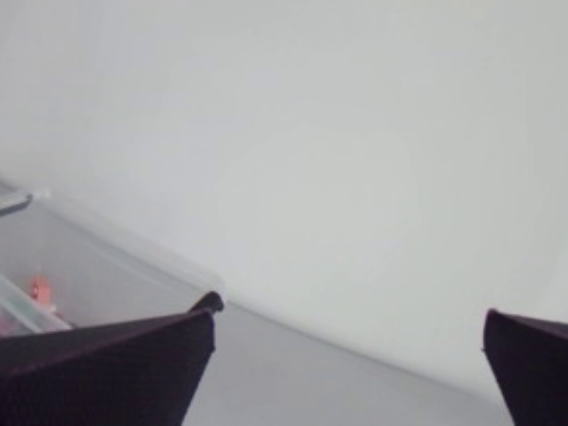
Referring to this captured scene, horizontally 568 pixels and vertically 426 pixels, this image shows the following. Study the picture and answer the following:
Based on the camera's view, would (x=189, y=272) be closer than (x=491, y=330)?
No

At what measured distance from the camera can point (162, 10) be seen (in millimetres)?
659

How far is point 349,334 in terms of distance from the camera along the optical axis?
2.375ft

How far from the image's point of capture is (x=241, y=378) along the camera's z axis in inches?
22.66

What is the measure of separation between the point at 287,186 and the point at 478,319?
384 mm

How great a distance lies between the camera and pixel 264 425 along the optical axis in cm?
50.6

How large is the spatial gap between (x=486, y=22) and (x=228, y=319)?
614 millimetres

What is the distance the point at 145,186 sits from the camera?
74.5 centimetres

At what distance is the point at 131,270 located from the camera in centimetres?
48.0

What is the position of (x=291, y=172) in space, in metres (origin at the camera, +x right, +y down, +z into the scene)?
(0.011, -0.062, 0.676)

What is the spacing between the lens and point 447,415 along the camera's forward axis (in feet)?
2.020

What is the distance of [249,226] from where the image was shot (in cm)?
71.6

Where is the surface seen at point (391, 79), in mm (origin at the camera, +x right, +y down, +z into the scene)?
(153, -195, 604)

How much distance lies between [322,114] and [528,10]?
1.164ft

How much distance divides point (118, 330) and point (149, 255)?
0.407 metres

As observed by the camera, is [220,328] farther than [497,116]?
Yes

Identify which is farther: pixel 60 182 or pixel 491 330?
pixel 60 182

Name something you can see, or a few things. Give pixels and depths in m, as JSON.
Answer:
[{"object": "container", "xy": [64, 251], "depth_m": 0.505}]
